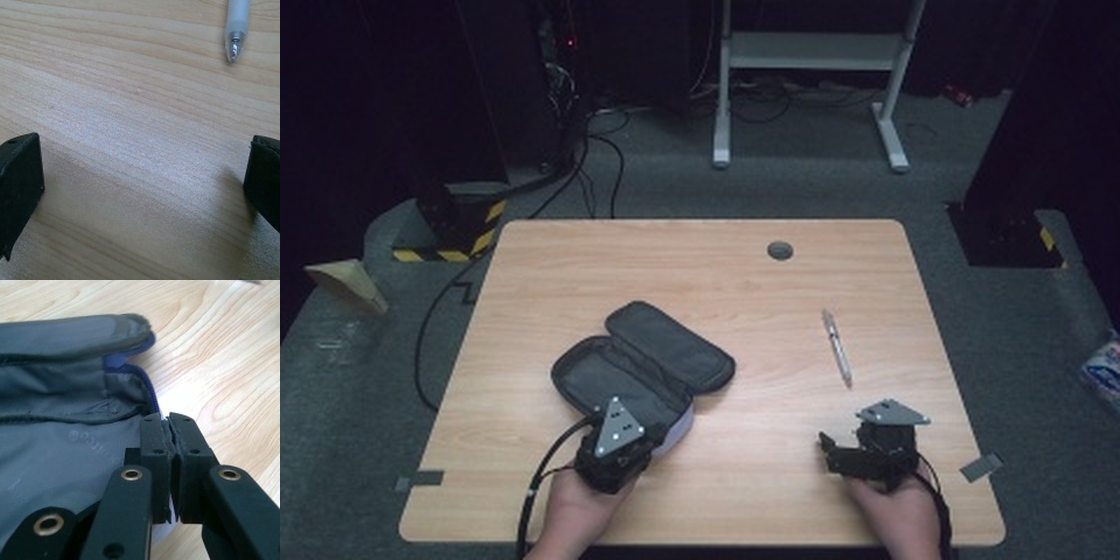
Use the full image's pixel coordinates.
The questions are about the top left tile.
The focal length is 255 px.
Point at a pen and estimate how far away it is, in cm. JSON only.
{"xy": [237, 27], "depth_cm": 12.9}
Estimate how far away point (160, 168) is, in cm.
10.5
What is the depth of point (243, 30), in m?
0.128
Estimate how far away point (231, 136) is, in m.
0.112
